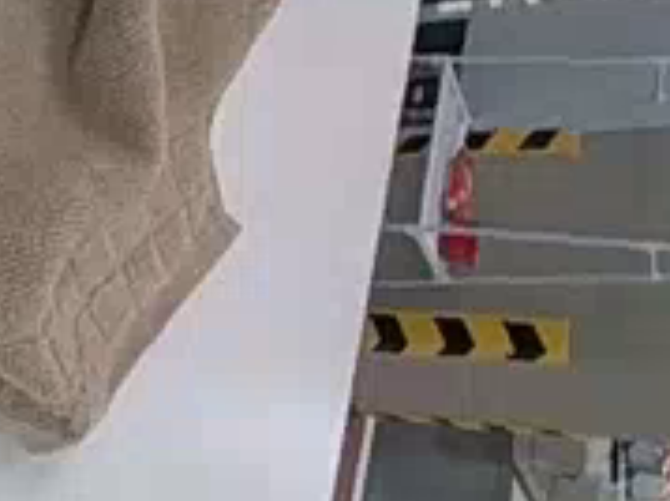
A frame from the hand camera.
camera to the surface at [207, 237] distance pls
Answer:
About 38.9 cm.
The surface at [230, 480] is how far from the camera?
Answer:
About 44.2 cm.
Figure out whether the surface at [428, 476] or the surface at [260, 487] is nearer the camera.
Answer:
The surface at [260, 487].
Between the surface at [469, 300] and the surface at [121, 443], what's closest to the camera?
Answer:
The surface at [121, 443].
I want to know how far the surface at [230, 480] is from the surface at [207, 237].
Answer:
About 14.2 cm.
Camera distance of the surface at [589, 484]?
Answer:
About 787.4 cm.
